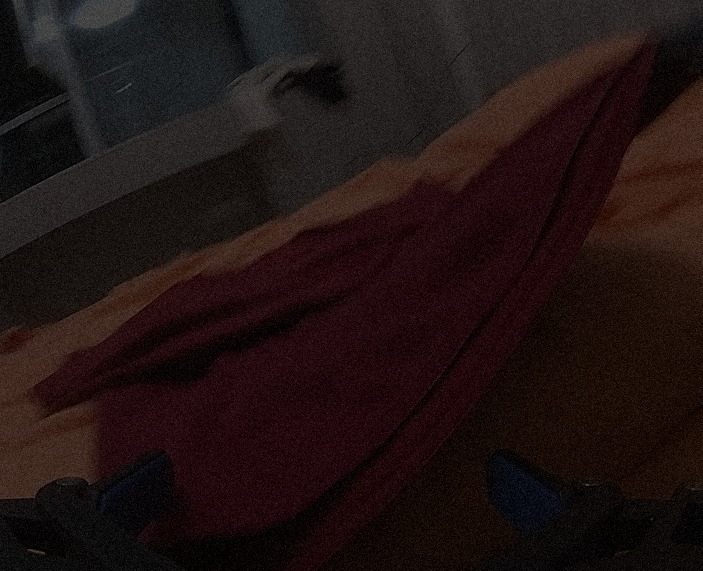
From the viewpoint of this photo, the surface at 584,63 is 2.3 ft away.
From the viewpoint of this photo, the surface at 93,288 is 7.6 ft away.
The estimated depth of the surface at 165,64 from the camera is 8.5 ft.
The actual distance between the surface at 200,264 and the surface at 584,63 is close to 2.4 ft.
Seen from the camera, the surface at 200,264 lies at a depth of 2.6 ft.
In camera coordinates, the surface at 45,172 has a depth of 7.7 ft.
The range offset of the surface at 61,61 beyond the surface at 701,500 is 6.9 ft.
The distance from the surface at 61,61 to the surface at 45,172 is 2.1 ft.
